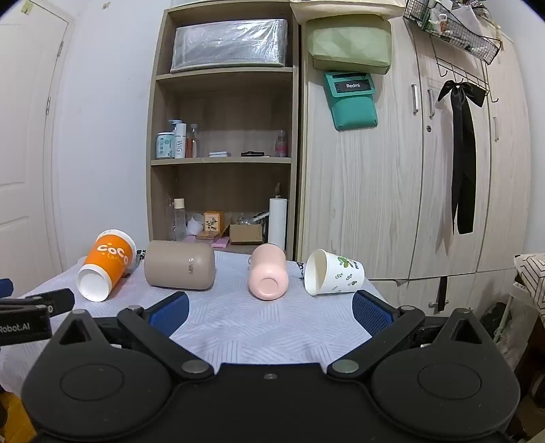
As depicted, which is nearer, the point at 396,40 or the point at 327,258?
the point at 327,258

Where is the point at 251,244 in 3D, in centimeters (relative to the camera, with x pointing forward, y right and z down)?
(93.1, -7.4, 3.5)

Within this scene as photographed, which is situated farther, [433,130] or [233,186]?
[233,186]

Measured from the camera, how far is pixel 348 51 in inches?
20.36

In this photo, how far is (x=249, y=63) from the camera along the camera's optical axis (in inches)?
26.04

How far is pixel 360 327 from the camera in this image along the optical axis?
0.303 meters

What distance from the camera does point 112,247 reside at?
0.370 meters

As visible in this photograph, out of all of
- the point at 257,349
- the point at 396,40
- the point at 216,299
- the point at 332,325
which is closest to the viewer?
the point at 257,349

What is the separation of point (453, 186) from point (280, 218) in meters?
0.588

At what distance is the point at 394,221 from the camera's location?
28.50 inches

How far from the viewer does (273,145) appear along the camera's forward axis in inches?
39.53

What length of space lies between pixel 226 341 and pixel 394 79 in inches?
32.60

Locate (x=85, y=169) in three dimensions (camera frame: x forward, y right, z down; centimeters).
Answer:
(108.1, -102.1, -36.2)

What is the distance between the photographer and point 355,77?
0.581 m

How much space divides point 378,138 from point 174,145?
65.4 centimetres

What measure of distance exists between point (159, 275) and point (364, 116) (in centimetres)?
64.9

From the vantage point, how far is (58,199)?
1.103 metres

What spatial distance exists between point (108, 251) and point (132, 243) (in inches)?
3.10

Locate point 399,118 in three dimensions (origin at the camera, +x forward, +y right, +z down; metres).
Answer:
(0.645, 0.395, -0.360)

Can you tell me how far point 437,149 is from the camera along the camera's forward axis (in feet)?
2.172

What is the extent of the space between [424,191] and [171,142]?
0.847m

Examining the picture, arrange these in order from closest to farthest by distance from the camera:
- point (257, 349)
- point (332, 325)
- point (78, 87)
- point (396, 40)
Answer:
point (257, 349), point (332, 325), point (396, 40), point (78, 87)

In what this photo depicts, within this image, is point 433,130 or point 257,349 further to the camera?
point 433,130
